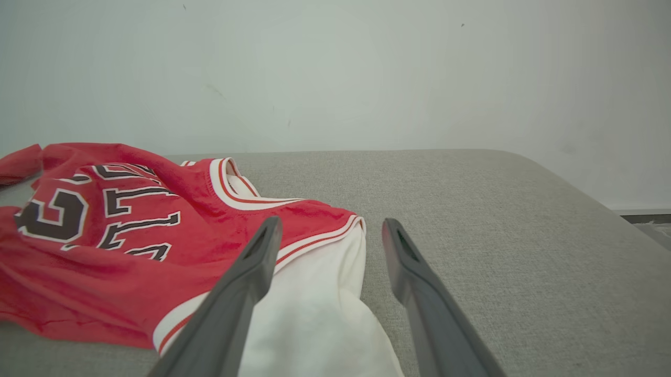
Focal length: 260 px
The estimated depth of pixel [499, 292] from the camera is 18.5 centimeters.
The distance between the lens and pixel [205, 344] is 5.7 centimeters.
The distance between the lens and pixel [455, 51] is 51.9 centimeters.
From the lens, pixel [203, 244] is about 20.6 centimeters away.
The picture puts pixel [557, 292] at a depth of 18.5 centimeters.
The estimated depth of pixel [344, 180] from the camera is 31.9 centimeters.
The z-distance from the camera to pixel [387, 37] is 51.1 centimeters.
